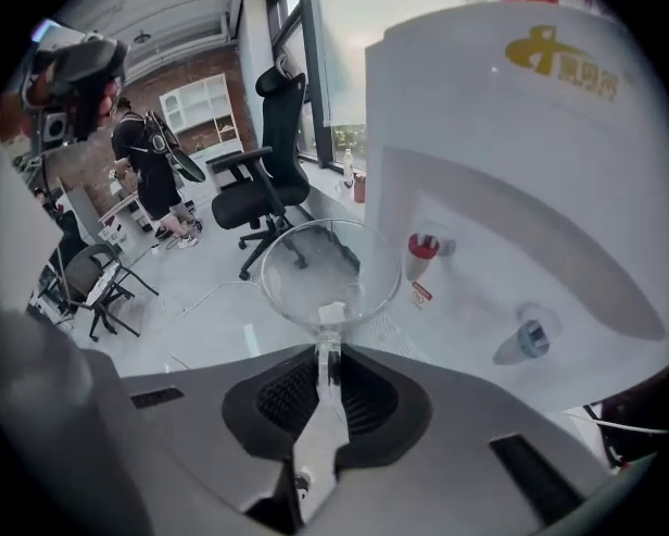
> How far off is pixel (248,310) from whoever took this picture?
About 86.2 cm.
> Please tell me the depth of pixel (240,202) as seen from the camera.
About 73.8 cm.
> Looking at this photo, is pixel (205,236) farther from the camera than pixel (240,134)?
Nope.
> Pick the farther one: pixel (263,322) or pixel (437,350).
Pixel (263,322).
> camera to pixel (194,207) distance pls
About 204.0 cm.
